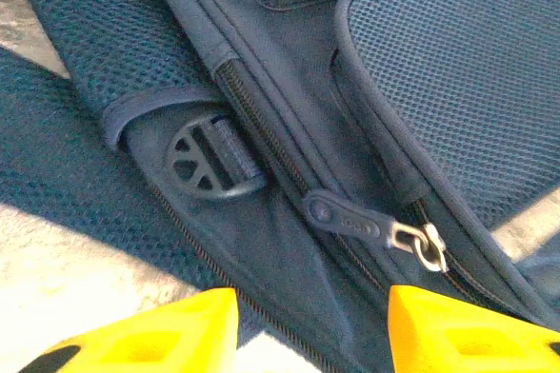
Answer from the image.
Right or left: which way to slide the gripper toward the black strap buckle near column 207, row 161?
left
